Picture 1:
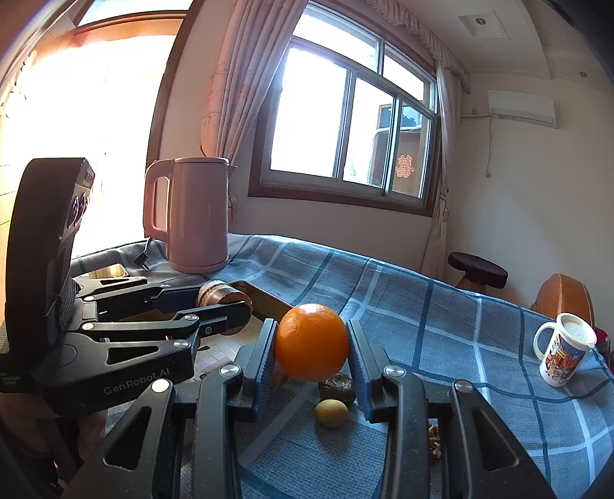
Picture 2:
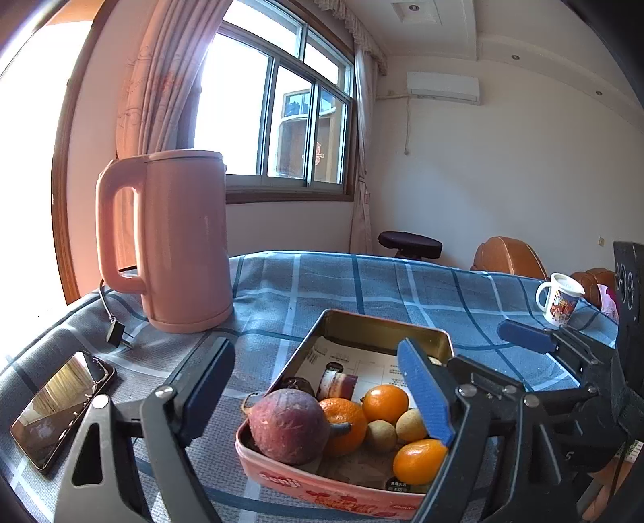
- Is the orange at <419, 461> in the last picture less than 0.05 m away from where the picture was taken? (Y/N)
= N
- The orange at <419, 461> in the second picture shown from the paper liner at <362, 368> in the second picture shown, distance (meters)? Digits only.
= 0.139
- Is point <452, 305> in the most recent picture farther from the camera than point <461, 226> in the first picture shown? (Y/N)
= N
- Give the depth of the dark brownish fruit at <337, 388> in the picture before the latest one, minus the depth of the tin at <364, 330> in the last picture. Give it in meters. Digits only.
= -0.089
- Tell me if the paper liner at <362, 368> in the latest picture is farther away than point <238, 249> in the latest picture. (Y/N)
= N
